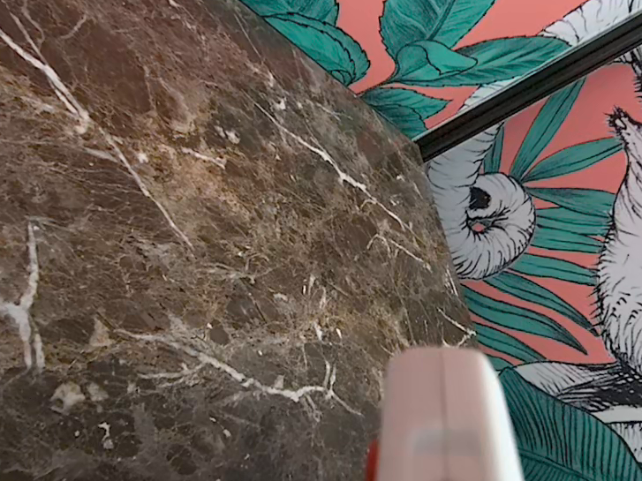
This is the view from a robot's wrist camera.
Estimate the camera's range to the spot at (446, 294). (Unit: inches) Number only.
30.7
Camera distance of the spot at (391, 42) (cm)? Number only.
78.4
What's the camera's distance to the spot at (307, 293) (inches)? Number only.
20.2
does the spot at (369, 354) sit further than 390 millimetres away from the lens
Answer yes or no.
Yes
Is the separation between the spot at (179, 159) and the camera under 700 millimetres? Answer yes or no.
Yes
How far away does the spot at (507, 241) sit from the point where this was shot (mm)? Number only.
899
